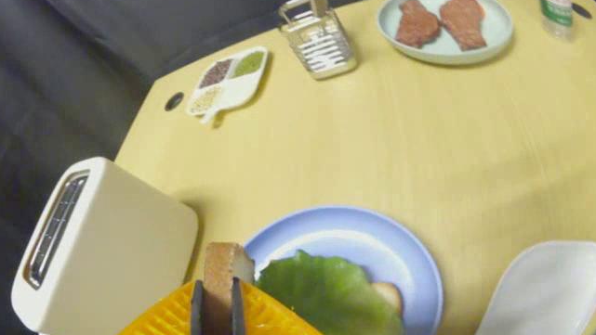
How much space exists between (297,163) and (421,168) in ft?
0.491

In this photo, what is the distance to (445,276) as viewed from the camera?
0.743ft

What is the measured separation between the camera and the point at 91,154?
71.6 cm

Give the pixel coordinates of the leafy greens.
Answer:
(330, 295)

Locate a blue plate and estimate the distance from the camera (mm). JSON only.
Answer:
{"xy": [362, 236], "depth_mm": 267}

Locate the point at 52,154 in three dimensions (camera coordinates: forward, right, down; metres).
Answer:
(0.614, -0.638, -0.042)

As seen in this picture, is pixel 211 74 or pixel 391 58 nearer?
pixel 391 58

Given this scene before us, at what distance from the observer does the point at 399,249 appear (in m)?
0.244

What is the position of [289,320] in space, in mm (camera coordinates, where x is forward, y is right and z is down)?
(108, 0, 70)

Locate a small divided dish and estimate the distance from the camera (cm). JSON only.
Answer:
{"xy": [228, 80], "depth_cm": 52.5}

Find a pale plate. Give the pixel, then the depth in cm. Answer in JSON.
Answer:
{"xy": [444, 26], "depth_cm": 35.4}

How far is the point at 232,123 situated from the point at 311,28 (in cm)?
21.3

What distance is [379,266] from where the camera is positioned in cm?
24.3

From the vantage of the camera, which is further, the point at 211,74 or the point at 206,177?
the point at 211,74

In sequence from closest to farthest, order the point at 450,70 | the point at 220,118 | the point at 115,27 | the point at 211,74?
1. the point at 450,70
2. the point at 220,118
3. the point at 211,74
4. the point at 115,27

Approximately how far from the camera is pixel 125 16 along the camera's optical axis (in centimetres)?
64.0

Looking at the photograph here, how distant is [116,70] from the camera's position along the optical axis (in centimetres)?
78.3

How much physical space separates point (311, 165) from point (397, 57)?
216 millimetres

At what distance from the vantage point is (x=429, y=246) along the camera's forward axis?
0.249 metres

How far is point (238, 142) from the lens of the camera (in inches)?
17.51

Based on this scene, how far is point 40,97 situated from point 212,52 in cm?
50.8

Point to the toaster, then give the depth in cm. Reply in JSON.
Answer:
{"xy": [102, 259], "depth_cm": 22.9}

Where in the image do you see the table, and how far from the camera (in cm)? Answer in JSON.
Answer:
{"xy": [456, 139], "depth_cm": 29.1}
